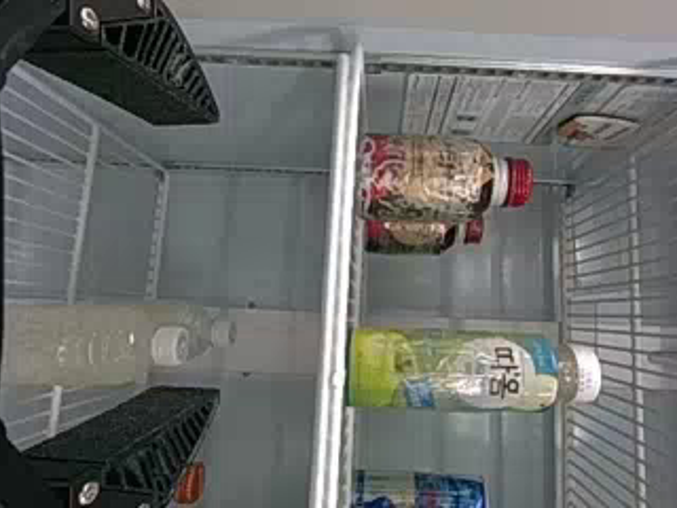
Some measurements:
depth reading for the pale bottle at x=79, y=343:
36 centimetres.
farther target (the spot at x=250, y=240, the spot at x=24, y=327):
The spot at x=250, y=240.
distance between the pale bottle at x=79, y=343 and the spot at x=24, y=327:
4 centimetres.
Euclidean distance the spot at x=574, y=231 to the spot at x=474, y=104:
28 centimetres.
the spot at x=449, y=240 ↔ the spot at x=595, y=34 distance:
24 centimetres.
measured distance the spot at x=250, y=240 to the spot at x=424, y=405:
42 centimetres.
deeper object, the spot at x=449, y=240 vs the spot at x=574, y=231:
The spot at x=574, y=231.
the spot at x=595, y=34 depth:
29 centimetres.
